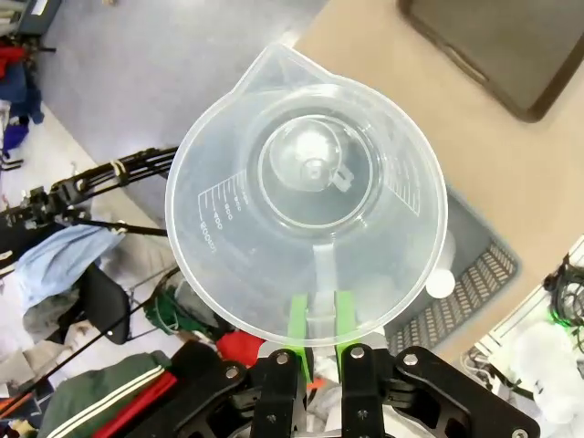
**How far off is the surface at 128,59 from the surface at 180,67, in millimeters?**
403 millimeters

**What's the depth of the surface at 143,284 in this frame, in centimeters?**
181.4 centimeters

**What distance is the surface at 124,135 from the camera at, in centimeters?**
172.6 centimeters

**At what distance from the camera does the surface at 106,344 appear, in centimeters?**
222.8 centimeters

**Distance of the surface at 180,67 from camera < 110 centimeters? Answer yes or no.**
no

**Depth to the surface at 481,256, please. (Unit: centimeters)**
49.3 centimeters

